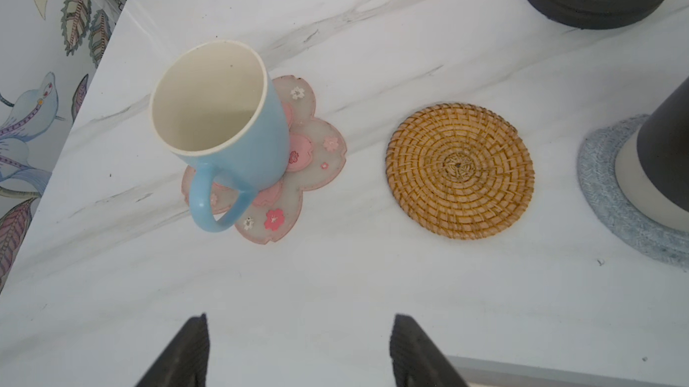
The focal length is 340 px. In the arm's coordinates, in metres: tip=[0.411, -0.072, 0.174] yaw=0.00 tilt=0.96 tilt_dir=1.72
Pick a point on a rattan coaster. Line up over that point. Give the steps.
Rattan coaster: at (460, 170)
Spot straight below the gripper: (346, 335)
Offset right in the picture ~ 0.097 m
Offset up in the picture ~ 0.106 m
Picture right, in the arm's axes = (cos(yaw), sin(yaw)) = (cos(0.00), sin(0.00)) = (1.000, 0.000)
Picture up, in the arm's axes = (-sin(yaw), cos(yaw)) = (0.000, 1.000)
Move = offset right * picture right + offset up * picture up = 0.097 * (1.000, 0.000) + 0.106 * (0.000, 1.000) = (0.097, 0.106) m
New position = tip + move = (0.411, -0.072) + (0.097, 0.106) = (0.508, 0.034) m
Distance to move = sqrt(0.097**2 + 0.106**2) = 0.144 m
Lined up already (within 0.02 m)? 0.144 >= 0.02, so no
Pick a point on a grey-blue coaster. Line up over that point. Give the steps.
Grey-blue coaster: at (602, 188)
Spot straight below the gripper: (346, 335)
Offset right in the picture ~ 0.187 m
Offset up in the picture ~ 0.084 m
Picture right, in the arm's axes = (cos(yaw), sin(yaw)) = (cos(0.00), sin(0.00)) = (1.000, 0.000)
Picture up, in the arm's axes = (-sin(yaw), cos(yaw)) = (0.000, 1.000)
Move = offset right * picture right + offset up * picture up = 0.187 * (1.000, 0.000) + 0.084 * (0.000, 1.000) = (0.187, 0.084) m
New position = tip + move = (0.411, -0.072) + (0.187, 0.084) = (0.598, 0.012) m
Distance to move = sqrt(0.187**2 + 0.084**2) = 0.205 m
Lined up already (within 0.02 m)? 0.205 >= 0.02, so no
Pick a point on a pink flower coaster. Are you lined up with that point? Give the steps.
Pink flower coaster: at (313, 145)
Spot straight below the gripper: (346, 335)
Offset right in the picture ~ -0.019 m
Offset up in the picture ~ 0.143 m
Picture right, in the arm's axes = (cos(yaw), sin(yaw)) = (cos(0.00), sin(0.00)) = (1.000, 0.000)
Picture up, in the arm's axes = (-sin(yaw), cos(yaw)) = (0.000, 1.000)
Move = offset right * picture right + offset up * picture up = -0.019 * (1.000, 0.000) + 0.143 * (0.000, 1.000) = (-0.019, 0.143) m
New position = tip + move = (0.411, -0.072) + (-0.019, 0.143) = (0.392, 0.071) m
Distance to move = sqrt((-0.019)**2 + 0.143**2) = 0.144 m
Lined up (within 0.02 m)? 0.144 >= 0.02, so no
